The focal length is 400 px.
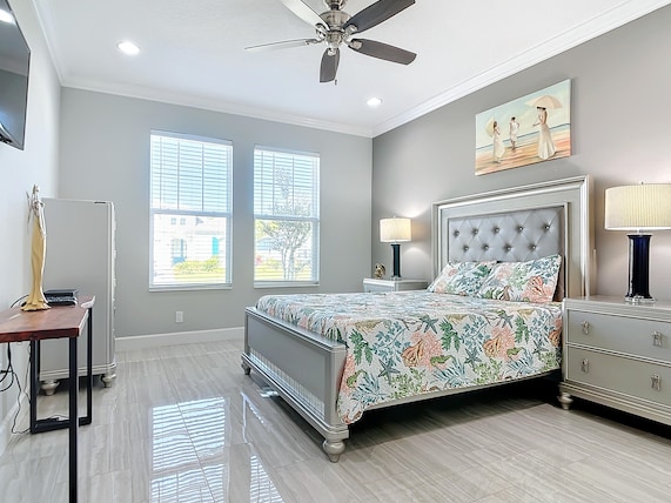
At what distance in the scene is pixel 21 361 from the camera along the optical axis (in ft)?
7.82

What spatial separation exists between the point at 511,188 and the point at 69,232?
365 cm

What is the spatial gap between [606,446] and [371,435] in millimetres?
1269

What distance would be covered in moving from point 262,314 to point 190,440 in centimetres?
110

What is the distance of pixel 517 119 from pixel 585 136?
645 millimetres

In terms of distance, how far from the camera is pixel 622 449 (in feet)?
7.18

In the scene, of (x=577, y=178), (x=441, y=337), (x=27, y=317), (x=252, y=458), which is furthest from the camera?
(x=577, y=178)

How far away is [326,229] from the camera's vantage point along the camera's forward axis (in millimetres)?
5412

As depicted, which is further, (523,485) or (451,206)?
(451,206)

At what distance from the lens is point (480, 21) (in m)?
3.06

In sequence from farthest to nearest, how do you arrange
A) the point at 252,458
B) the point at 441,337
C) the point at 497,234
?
the point at 497,234 > the point at 441,337 > the point at 252,458

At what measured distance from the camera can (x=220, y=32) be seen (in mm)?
3137

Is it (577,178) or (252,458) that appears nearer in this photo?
(252,458)

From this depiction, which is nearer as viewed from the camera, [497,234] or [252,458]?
[252,458]

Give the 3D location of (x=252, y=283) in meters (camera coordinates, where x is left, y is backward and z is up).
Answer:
(1.03, -4.86, -0.40)

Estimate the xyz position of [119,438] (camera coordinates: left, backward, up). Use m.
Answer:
(1.21, -2.17, -1.05)

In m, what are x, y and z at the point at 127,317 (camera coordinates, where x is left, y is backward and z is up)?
(2.23, -4.18, -0.71)

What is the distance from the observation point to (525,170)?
12.0ft

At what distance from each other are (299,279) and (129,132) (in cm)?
260

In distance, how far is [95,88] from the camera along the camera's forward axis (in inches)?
159

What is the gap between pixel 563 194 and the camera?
10.5 feet

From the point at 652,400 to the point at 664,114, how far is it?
1833 mm

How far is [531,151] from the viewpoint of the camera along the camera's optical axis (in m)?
3.56
